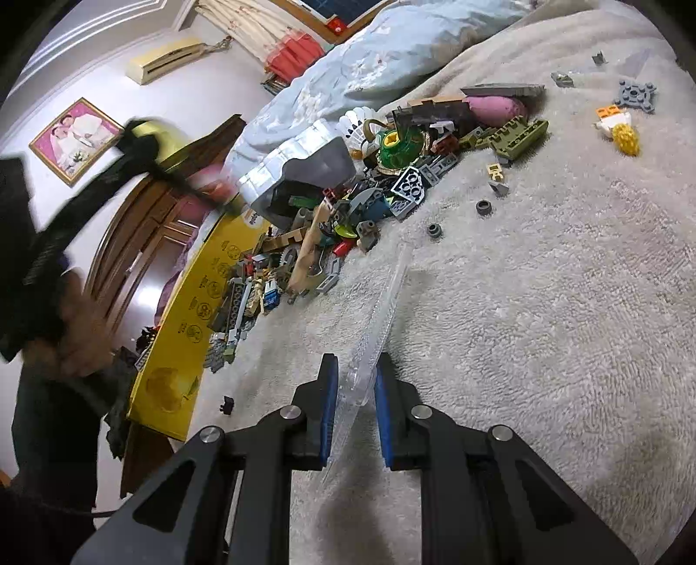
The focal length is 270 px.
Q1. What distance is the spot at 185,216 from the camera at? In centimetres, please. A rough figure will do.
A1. 122 centimetres

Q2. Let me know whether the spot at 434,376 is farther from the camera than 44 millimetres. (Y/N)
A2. Y

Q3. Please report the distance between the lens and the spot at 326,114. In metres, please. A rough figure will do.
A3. 0.43 metres

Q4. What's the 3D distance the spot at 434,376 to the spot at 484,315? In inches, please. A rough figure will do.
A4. 1 inch

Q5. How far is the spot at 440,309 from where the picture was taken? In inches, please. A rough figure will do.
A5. 4 inches

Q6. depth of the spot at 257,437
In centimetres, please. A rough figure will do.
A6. 7 centimetres

